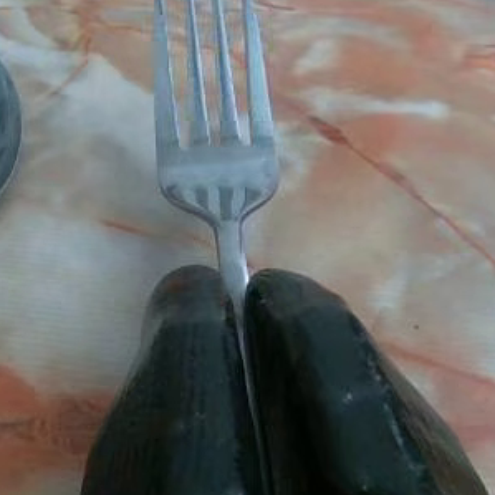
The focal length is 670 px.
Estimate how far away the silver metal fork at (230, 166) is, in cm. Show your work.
Physical span ≈ 2.5 cm
Edges: (157, 172), (276, 163)
Span in the image = √((276 − 157)² + (172 − 163)²) = 119 px
Depth = focal length × physical span ÷ span in the image = 670 × 2.5 ÷ 119 = 14.1 cm
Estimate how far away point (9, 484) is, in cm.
10.5
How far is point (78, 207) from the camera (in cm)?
14.7
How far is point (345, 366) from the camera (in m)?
0.07
